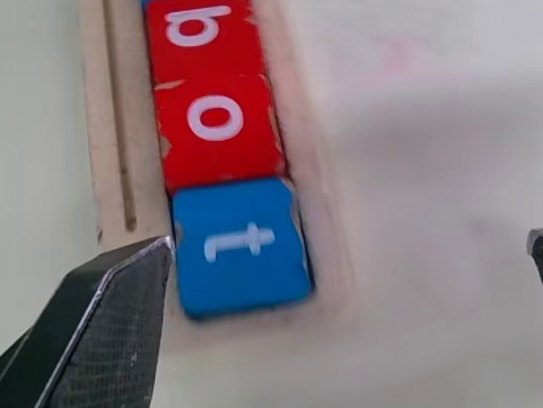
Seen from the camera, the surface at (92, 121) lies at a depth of 14 centimeters.
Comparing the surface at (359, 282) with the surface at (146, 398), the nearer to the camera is the surface at (146, 398).
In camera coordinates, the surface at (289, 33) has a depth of 16 centimeters.
